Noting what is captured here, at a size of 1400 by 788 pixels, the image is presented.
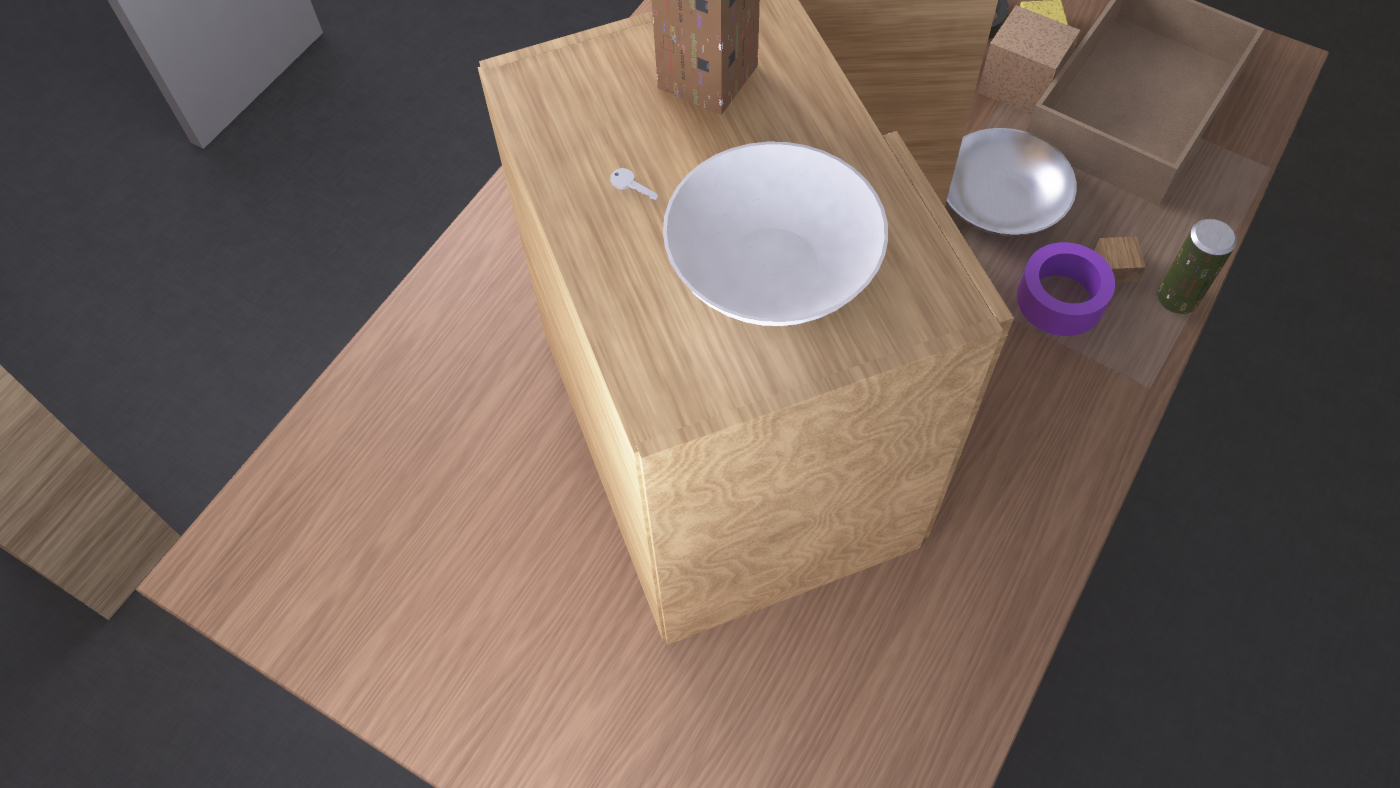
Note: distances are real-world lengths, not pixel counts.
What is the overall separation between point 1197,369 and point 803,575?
4.778 feet

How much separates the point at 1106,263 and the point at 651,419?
31.76 inches

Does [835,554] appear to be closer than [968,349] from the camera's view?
No

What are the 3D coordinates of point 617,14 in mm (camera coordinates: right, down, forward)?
(-205, -942, 2914)

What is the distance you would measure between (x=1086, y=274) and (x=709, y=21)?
73.0cm

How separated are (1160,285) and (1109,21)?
17.93 inches

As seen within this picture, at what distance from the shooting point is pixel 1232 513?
7.307 ft

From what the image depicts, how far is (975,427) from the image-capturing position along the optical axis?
55.63 inches

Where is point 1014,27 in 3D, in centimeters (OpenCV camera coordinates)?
(43.0, -50.2, 160.6)

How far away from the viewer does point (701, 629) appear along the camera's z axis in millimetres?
1287

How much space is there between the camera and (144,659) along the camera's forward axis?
2.129 metres

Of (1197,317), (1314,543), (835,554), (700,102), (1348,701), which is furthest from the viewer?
(1314,543)

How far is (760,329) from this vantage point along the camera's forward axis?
941mm

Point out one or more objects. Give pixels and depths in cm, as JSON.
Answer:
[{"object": "bowl", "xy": [1011, 182], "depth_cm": 159.0}]

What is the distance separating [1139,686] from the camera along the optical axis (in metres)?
2.070

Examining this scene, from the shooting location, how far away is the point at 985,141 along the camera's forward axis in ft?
5.231

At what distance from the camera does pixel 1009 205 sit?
157.1 centimetres

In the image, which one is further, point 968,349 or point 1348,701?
point 1348,701
